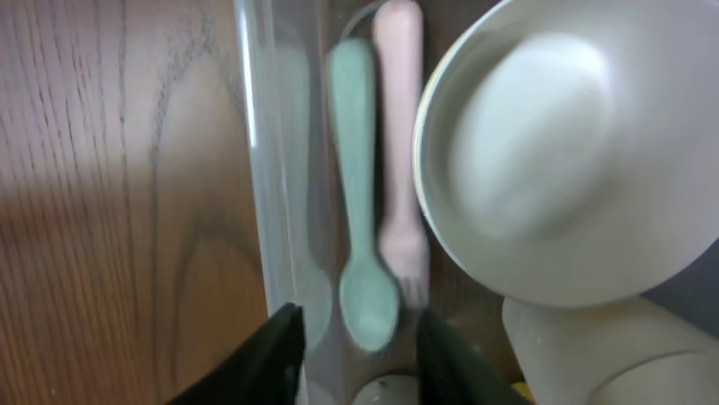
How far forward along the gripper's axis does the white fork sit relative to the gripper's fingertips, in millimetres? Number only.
113
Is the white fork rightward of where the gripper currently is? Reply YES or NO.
YES
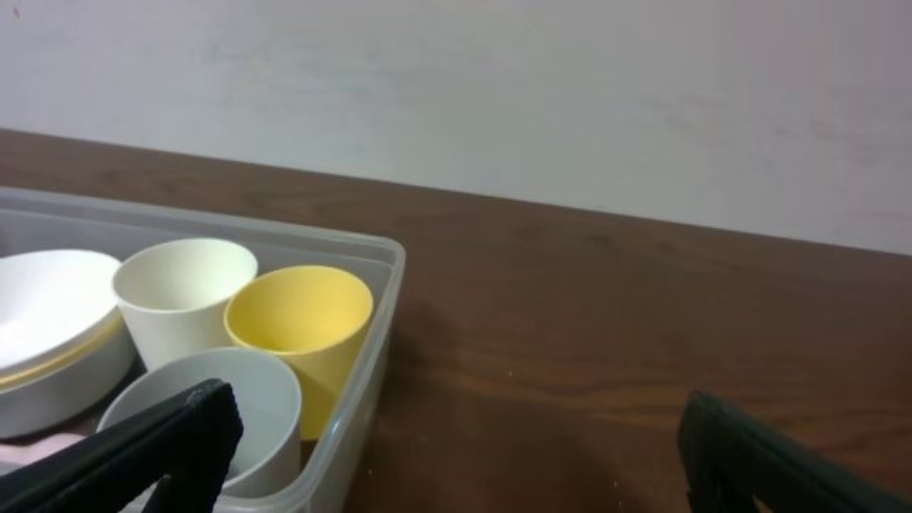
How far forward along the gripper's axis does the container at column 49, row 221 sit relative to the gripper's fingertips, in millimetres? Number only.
213
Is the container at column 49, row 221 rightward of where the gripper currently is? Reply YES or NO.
NO
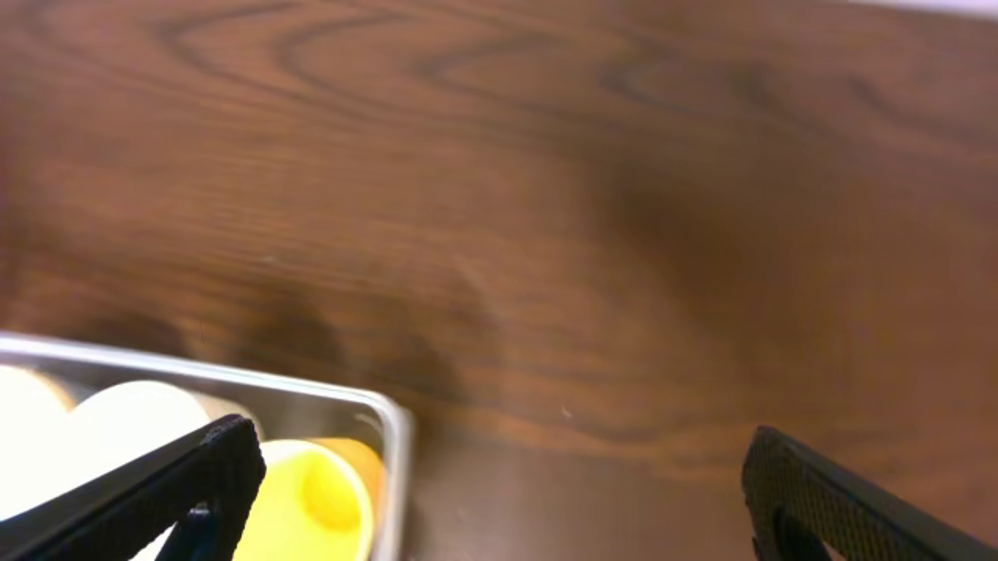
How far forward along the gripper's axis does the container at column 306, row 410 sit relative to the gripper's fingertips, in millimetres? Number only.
180
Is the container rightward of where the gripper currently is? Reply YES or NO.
NO
